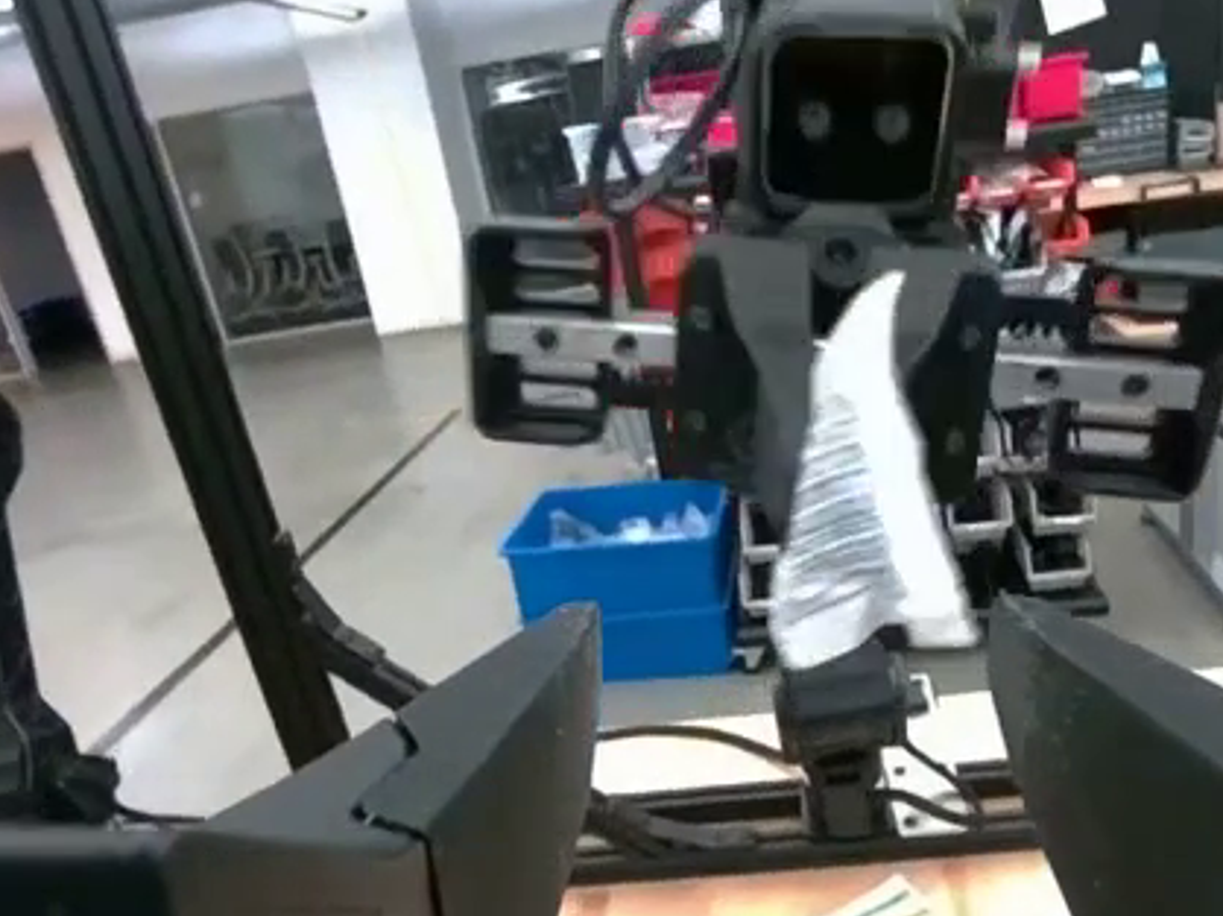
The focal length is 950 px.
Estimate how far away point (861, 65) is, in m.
0.221
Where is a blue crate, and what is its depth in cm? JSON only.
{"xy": [633, 575], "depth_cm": 238.5}
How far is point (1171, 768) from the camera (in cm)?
7.1
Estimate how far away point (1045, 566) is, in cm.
241.6
